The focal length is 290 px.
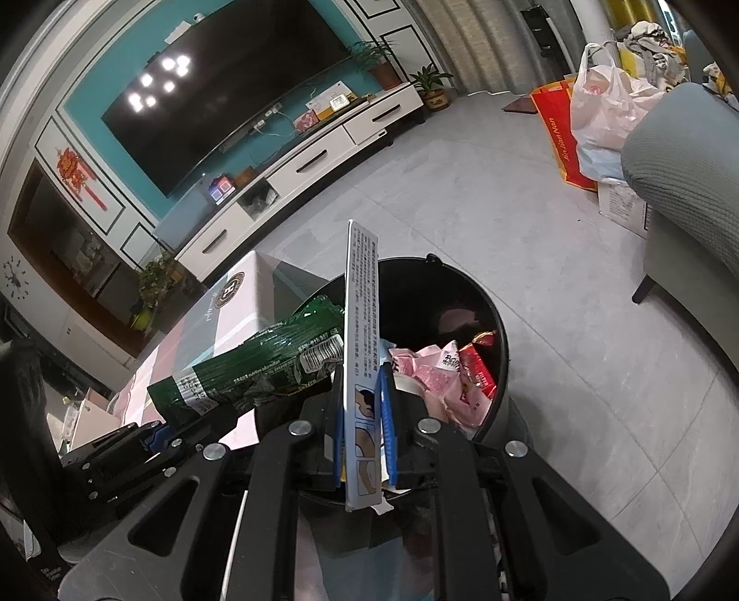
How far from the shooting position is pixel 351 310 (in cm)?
11.7

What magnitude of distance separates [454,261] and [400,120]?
1515mm

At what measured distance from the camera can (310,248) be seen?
4.567ft

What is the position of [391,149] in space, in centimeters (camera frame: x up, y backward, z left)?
(100.2, -170.4, -16.9)

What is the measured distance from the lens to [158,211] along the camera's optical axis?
1.661m

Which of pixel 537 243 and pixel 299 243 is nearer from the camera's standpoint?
pixel 537 243

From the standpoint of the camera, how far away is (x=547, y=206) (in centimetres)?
74.7

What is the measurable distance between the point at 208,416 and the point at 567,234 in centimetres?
87.9

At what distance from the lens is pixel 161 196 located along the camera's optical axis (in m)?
1.616

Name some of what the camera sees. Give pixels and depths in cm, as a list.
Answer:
- wrapper (258,365): 15.4 cm

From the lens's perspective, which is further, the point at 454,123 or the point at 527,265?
the point at 454,123

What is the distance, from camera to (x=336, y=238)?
4.301 ft

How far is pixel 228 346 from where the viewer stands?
35.8 centimetres

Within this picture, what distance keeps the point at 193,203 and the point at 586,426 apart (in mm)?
2170

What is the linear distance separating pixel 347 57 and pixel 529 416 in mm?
2282

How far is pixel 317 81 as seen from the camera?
1.568 metres

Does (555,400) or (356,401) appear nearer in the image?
(356,401)

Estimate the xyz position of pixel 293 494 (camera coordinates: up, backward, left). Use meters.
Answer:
(-0.045, -0.053, 0.017)
